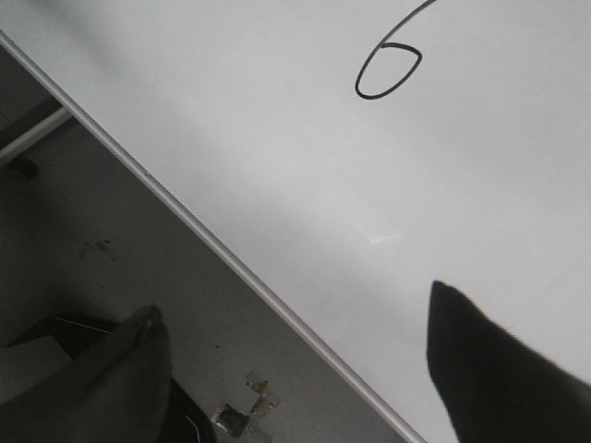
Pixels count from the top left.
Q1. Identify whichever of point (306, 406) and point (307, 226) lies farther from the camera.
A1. point (306, 406)

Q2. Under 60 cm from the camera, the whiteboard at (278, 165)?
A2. yes

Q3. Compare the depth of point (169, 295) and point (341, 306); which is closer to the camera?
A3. point (341, 306)

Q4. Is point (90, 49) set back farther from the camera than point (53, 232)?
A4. no

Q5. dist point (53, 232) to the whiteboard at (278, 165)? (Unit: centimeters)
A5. 101.3 cm

